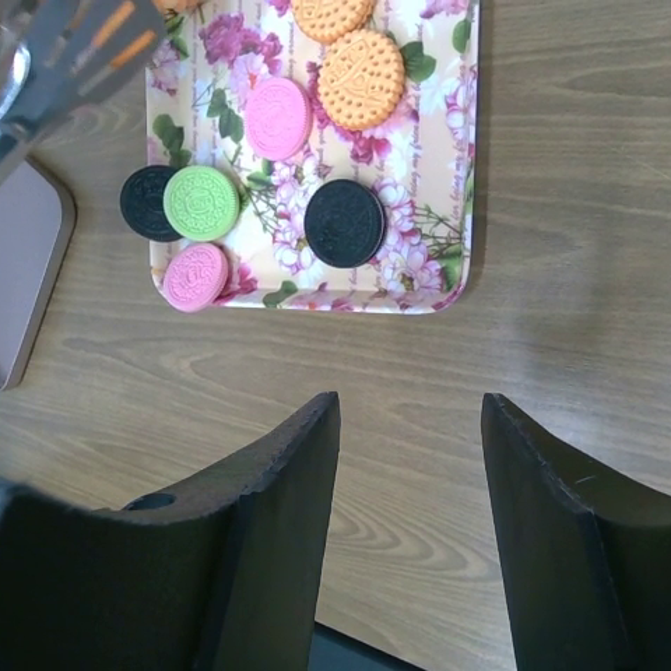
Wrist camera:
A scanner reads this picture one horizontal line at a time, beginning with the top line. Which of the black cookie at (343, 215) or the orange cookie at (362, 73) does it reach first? The orange cookie
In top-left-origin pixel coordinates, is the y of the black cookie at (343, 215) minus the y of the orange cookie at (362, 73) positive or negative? Positive
